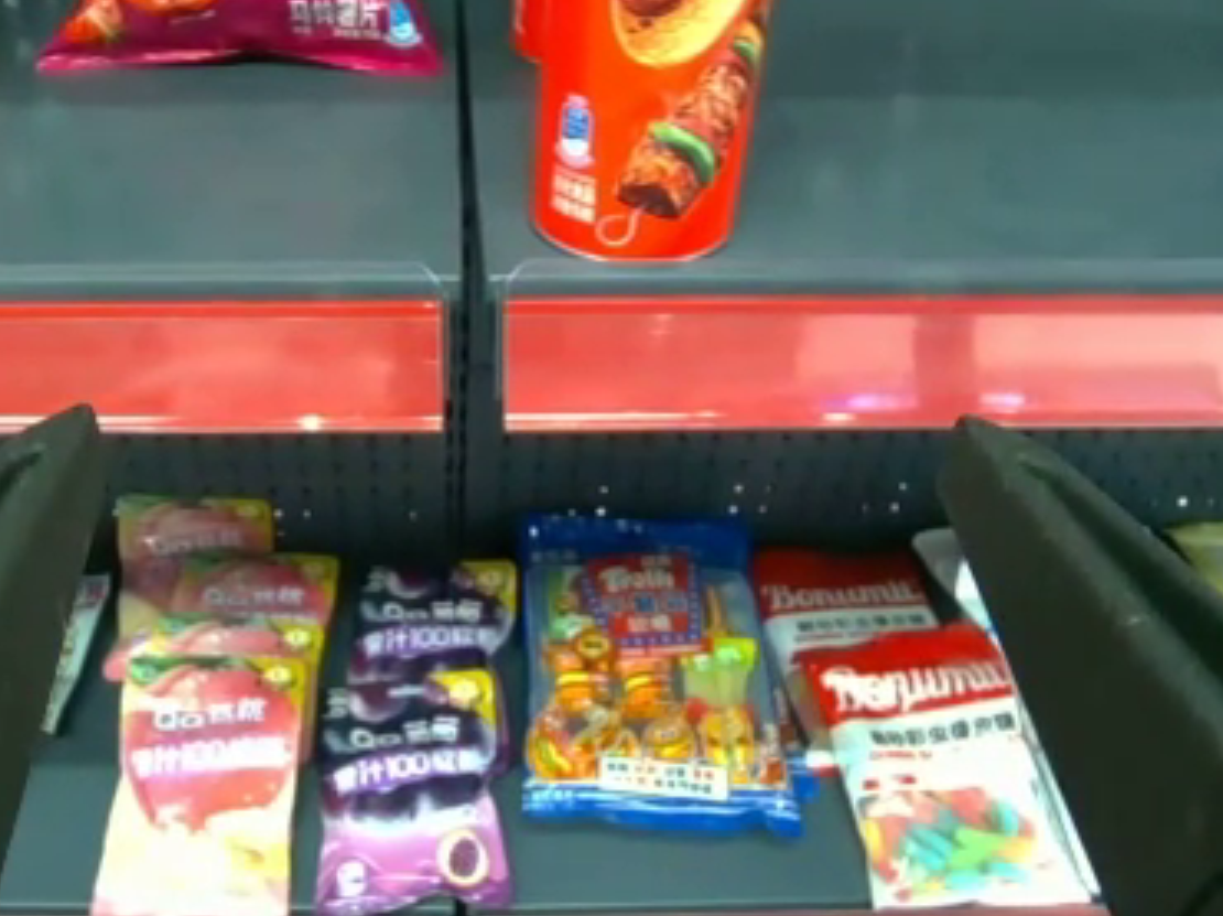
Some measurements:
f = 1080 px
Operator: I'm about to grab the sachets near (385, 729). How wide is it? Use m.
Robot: A gripper closing on the sachets near (385, 729) needs an opening of about 0.114 metres.
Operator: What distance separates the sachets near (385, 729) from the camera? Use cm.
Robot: Relative to the camera, the sachets near (385, 729) sits at a depth of 68.1 centimetres.
